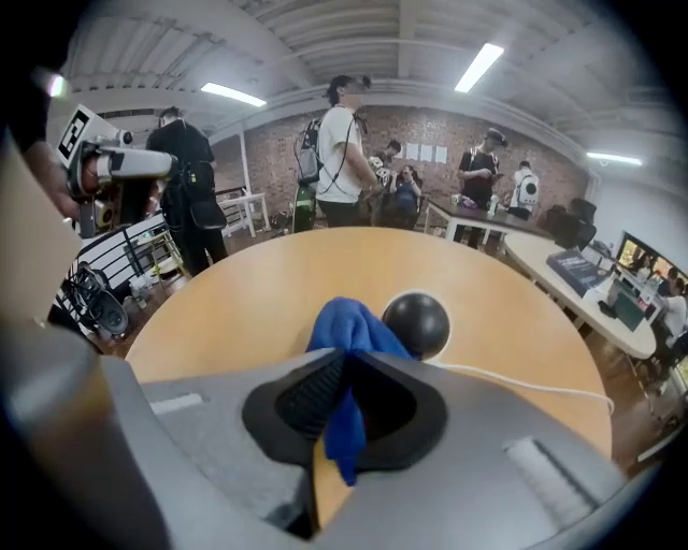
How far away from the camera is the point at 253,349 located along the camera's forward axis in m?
0.21

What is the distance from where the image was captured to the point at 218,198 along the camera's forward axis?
281.4cm

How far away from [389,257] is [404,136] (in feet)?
10.36

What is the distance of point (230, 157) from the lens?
9.564 feet

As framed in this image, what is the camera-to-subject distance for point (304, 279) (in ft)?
1.19

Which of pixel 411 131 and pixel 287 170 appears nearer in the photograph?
pixel 411 131

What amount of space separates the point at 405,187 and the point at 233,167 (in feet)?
12.97

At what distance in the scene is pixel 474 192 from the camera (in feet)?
4.62

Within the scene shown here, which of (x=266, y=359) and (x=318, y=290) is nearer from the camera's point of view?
(x=266, y=359)

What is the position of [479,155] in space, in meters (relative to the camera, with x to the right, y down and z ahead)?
(1.407, -1.248, 1.213)

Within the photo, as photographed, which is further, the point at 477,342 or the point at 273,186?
the point at 273,186

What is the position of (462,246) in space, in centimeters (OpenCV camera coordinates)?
(40.5, -9.0, 50.0)

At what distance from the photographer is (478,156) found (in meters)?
1.22

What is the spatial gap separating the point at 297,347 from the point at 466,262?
48.3 cm

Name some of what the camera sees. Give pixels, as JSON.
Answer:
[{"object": "cloth", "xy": [350, 333]}]

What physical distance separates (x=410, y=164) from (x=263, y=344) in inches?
132.87

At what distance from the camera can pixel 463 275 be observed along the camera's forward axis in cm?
36.1

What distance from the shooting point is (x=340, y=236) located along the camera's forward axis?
22.90 inches
